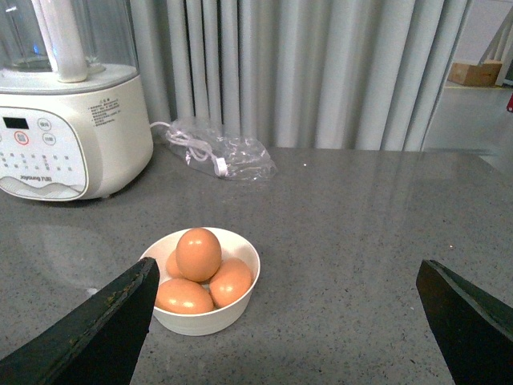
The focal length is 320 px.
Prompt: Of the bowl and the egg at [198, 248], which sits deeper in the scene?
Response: the bowl

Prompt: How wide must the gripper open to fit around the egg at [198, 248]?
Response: approx. 4.1 centimeters

